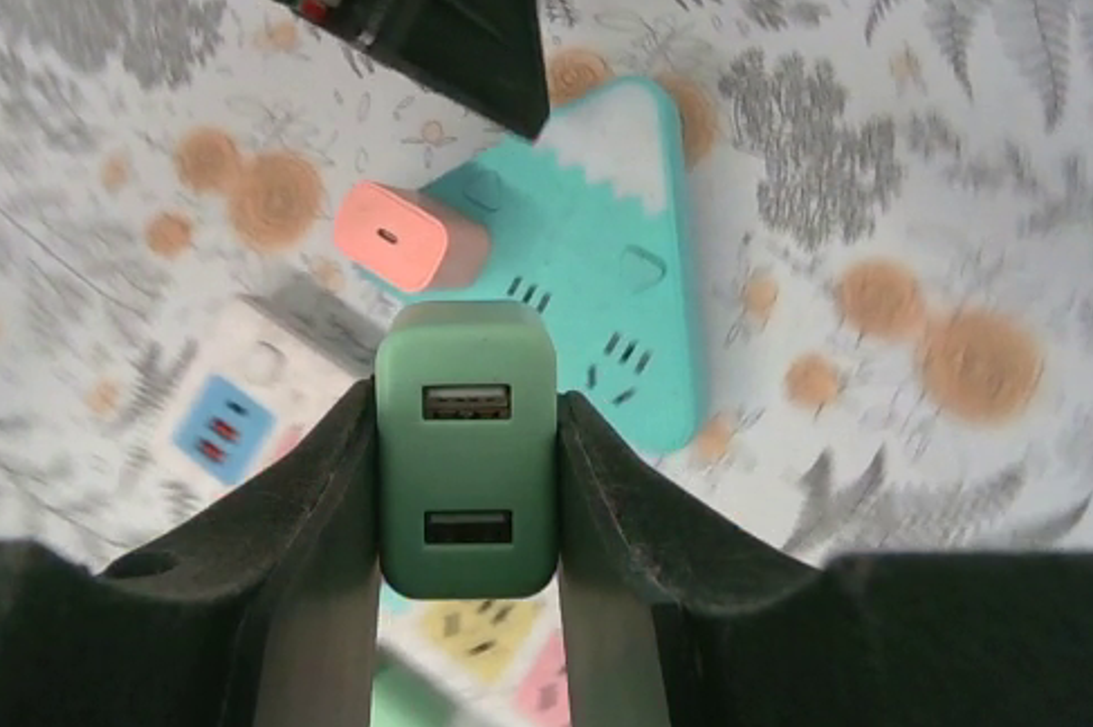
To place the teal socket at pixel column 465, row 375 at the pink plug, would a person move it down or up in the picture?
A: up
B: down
A

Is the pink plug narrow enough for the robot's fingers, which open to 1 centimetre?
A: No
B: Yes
A

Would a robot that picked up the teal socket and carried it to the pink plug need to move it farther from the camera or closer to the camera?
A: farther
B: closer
A

